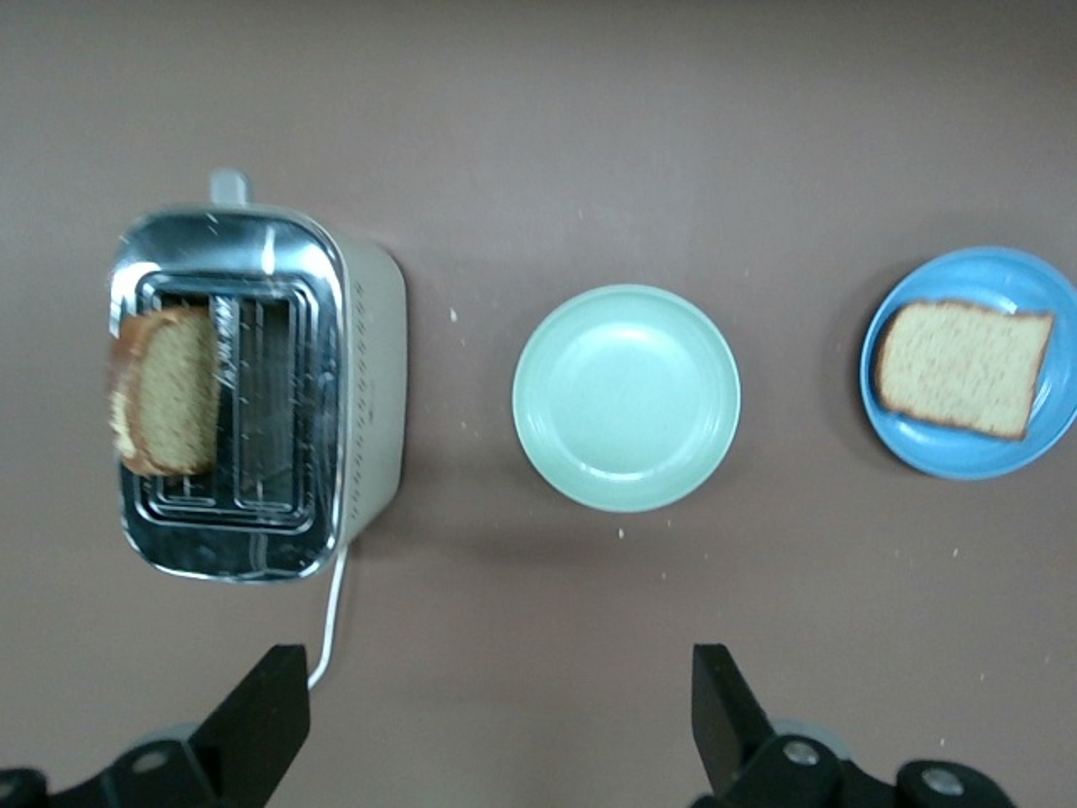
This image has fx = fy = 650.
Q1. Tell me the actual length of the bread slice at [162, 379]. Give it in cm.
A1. 10.1

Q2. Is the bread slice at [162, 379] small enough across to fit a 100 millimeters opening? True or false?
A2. true

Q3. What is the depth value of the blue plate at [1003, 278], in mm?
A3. 560

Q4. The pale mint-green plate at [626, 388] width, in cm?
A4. 19.8

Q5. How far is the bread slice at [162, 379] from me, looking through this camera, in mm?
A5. 395

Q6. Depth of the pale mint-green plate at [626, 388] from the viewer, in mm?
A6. 586

